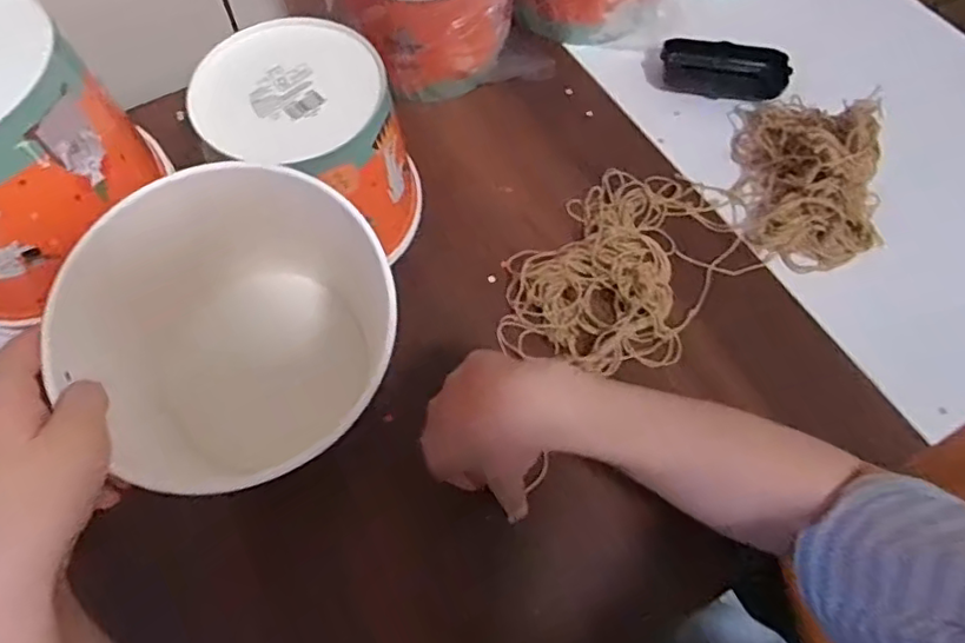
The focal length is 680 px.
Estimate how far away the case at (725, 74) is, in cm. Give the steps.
Endpoints: (660, 61), (792, 71)
True span ~ 12.1 cm
Span in pixels = sqrt((792 - 660)**2 + (71 - 61)**2) = 132 px
Depth = focal length * true span / span in pixels = 680 * 12.1 / 132 = 62.3 cm
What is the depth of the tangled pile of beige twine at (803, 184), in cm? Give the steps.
Endpoints: (800, 101), (800, 272)
True span ~ 13.7 cm
Span in pixels = 272 - 101 = 171 px
Depth = focal length * true span / span in pixels = 680 * 13.7 / 171 = 54.5 cm
